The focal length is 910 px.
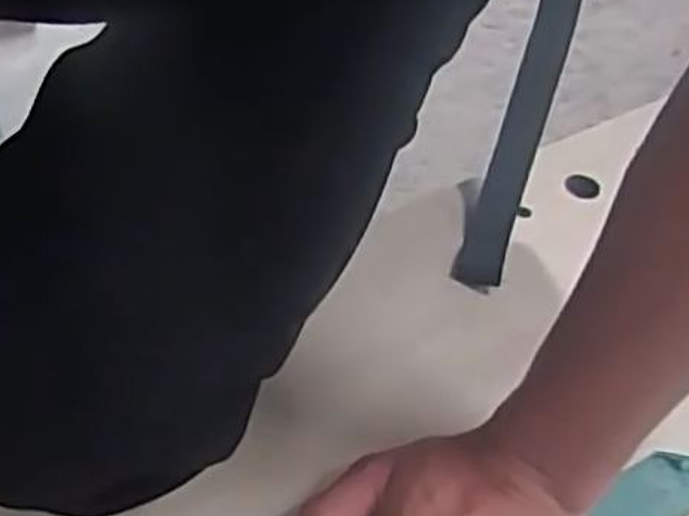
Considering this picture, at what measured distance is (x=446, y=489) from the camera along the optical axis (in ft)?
1.341

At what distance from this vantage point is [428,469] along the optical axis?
16.34 inches

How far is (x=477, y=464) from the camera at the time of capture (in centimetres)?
42.1

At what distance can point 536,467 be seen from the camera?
1.370 ft

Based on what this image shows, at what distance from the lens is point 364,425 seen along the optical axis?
470 millimetres

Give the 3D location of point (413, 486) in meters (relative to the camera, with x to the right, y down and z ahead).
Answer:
(0.028, 0.099, 0.409)

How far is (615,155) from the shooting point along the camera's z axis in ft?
2.097

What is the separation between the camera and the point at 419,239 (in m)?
0.566

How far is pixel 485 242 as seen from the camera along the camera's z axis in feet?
1.824

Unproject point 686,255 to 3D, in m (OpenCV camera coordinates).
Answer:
(0.117, -0.001, 0.345)

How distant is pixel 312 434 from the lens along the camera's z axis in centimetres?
46.4
